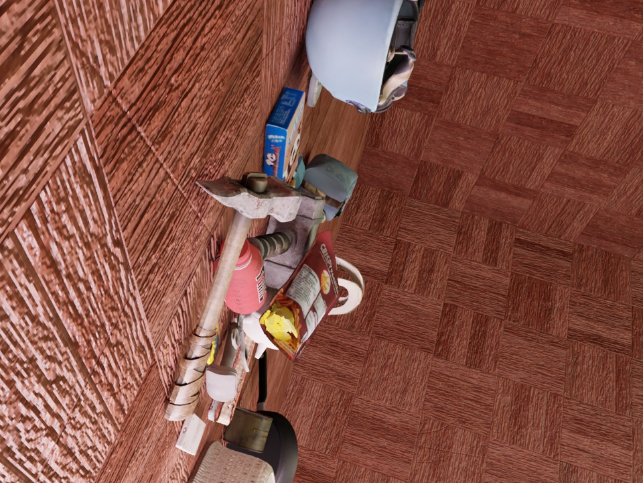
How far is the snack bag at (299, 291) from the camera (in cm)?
101.4
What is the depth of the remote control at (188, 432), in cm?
91.9
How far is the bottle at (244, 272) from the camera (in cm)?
79.1
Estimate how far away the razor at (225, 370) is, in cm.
96.4
